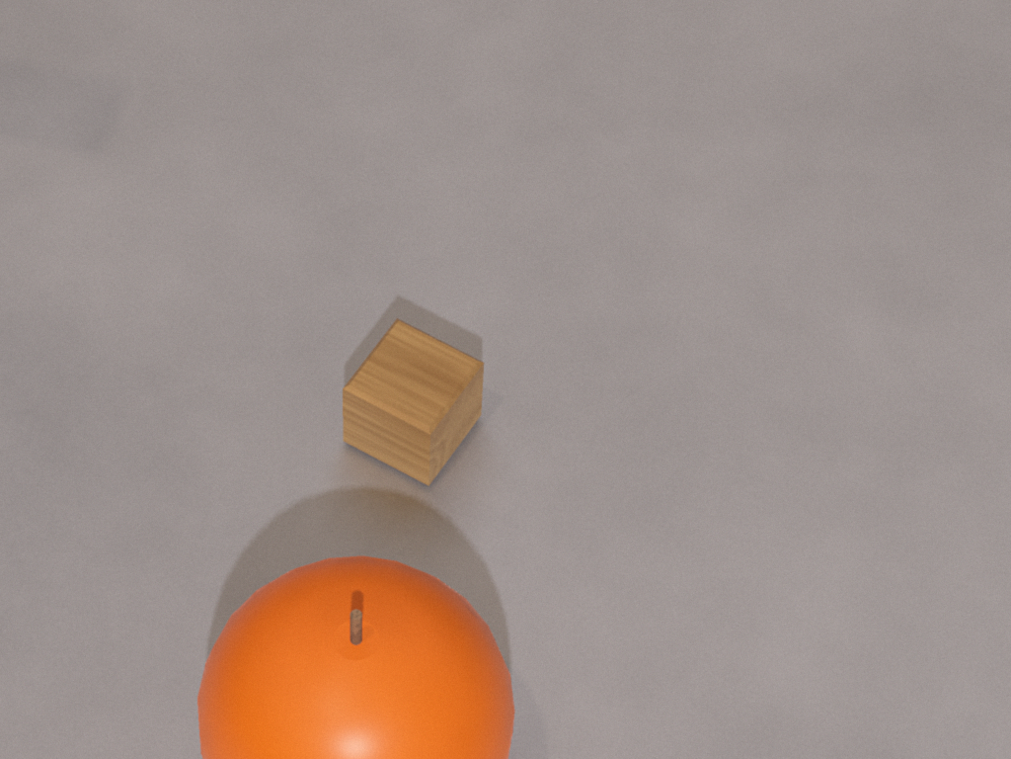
Q: Estimate how far from the lens the point at [223, 748] is.
A: 700 millimeters
Q: The point at [259, 622] closer than the point at [1010, 360]? Write 1 for yes and 0 for no.
A: 1
Q: The cube at [413, 401] — depth?
A: 776 millimeters
Q: What's the camera depth reading for the point at [374, 698]?
A: 689 millimeters
Q: What's the z-distance of the point at [976, 440] from the camera?
A: 805 millimeters
Q: Say the depth of the point at [441, 602].
A: 708 millimeters
